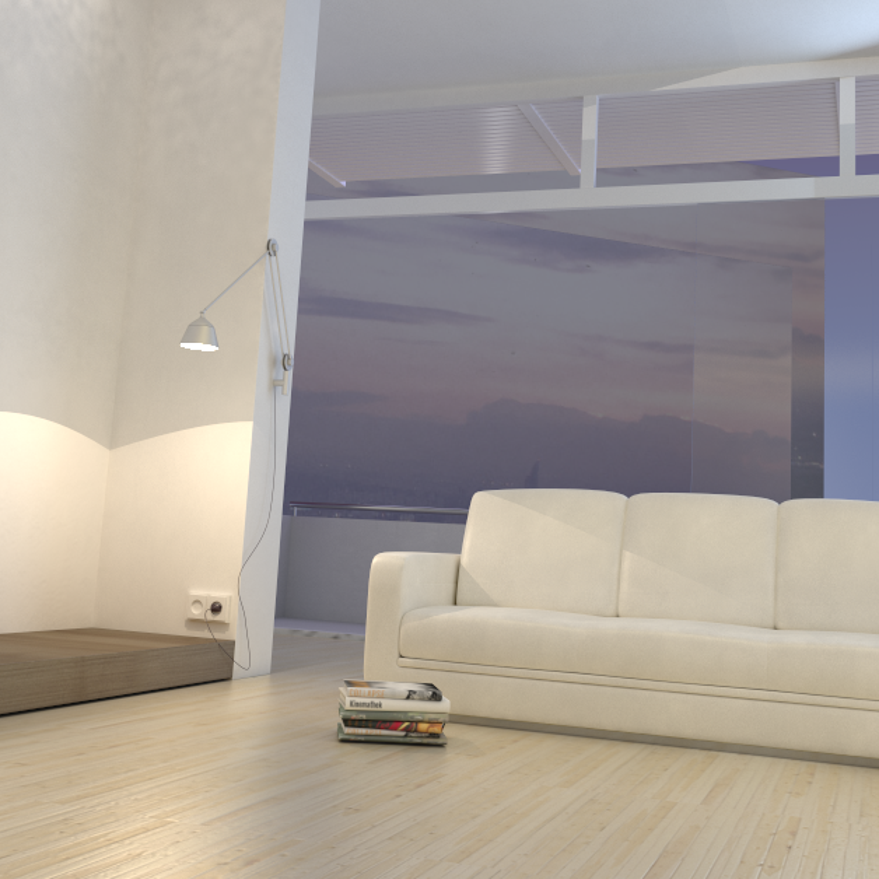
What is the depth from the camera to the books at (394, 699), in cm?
386.7
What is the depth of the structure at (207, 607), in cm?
526.9
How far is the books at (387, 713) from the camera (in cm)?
386.2
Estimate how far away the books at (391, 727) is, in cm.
385.3
